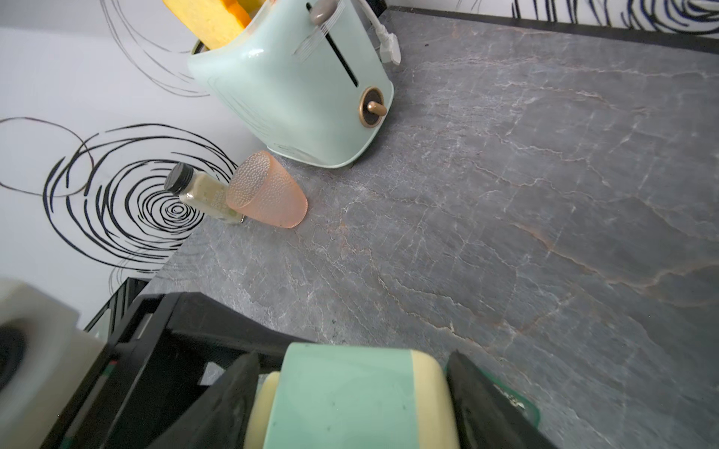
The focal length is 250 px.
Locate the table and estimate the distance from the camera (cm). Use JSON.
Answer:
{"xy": [506, 195], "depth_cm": 21.5}

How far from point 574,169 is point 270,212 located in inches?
11.36

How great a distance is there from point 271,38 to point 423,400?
0.245 m

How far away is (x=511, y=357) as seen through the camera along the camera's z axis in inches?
6.74

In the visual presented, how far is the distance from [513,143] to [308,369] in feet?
0.801

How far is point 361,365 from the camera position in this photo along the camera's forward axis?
3.57 inches

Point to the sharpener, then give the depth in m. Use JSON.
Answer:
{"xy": [342, 404], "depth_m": 0.082}

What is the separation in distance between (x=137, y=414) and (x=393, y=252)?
0.199 m

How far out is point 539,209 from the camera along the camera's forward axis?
19.8cm

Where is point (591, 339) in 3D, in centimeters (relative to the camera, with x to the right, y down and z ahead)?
(14.8, 6.7, 15.5)

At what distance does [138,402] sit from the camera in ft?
0.321

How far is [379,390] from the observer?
0.085 m

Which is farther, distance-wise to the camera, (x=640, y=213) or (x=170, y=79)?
(x=170, y=79)

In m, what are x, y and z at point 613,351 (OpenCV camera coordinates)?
(0.155, 0.071, 0.149)

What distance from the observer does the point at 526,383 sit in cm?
16.2

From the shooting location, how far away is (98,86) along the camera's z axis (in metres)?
0.369

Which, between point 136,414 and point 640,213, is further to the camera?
point 640,213

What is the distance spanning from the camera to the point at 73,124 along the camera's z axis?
377 mm

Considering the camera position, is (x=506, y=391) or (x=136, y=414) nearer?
(x=136, y=414)
